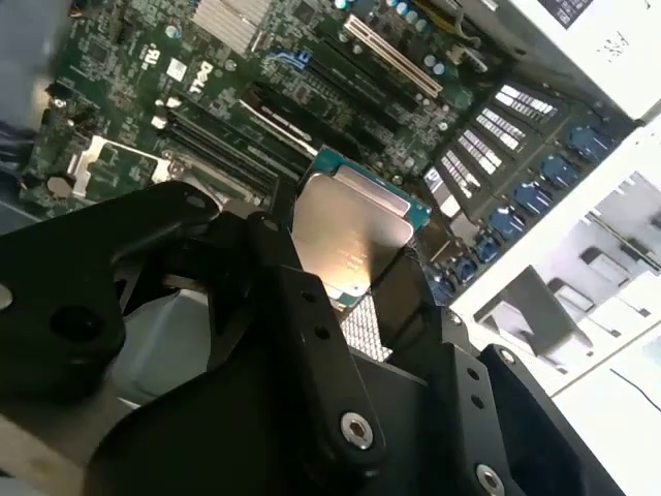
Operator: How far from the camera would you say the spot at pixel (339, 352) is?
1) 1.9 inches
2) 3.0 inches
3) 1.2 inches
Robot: 2
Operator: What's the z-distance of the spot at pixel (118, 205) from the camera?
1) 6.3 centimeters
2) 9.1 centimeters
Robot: 2
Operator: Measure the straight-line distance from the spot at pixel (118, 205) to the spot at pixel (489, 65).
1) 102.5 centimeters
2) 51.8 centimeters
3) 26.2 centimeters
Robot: 3
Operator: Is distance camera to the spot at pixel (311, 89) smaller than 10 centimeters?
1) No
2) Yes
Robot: 1
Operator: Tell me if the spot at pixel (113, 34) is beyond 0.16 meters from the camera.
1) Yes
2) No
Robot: 1
